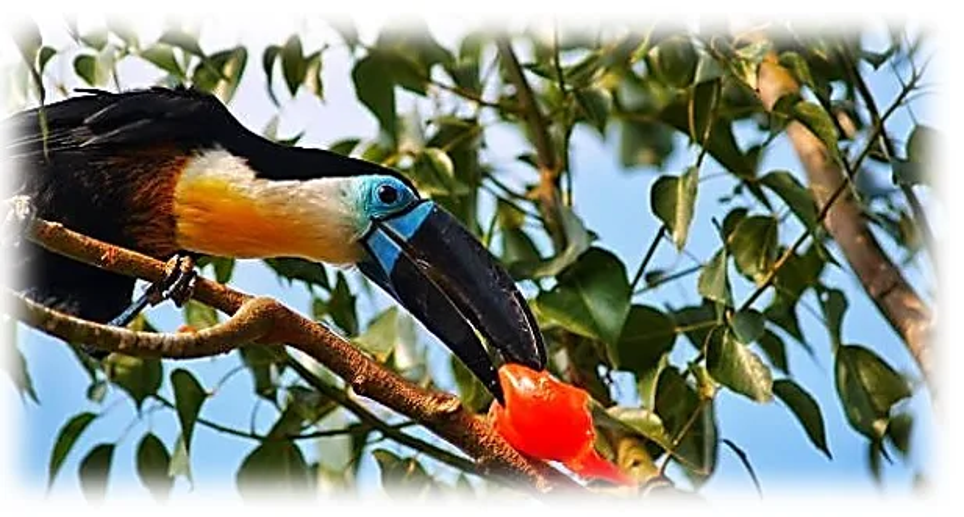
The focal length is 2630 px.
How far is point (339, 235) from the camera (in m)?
1.438
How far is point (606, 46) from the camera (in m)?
1.846
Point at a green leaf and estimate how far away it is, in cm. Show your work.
Location: (688, 422)
Endpoints: (666, 367), (708, 474)
Size in pixels = sqrt((708 - 666)^2 + (474 - 367)^2) = 115 px
True size ≈ 7.3 cm
Depth = focal length * true size / size in pixels = 2630 * 7.3 / 115 = 166.9 cm
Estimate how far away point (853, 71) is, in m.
1.794
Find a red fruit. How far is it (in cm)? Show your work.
Location: (550, 422)
Endpoints: (499, 377), (633, 483)
Size in pixels = sqrt((633 - 499)^2 + (483 - 377)^2) = 171 px
True size ≈ 8.8 cm
Depth = focal length * true size / size in pixels = 2630 * 8.8 / 171 = 135.3 cm
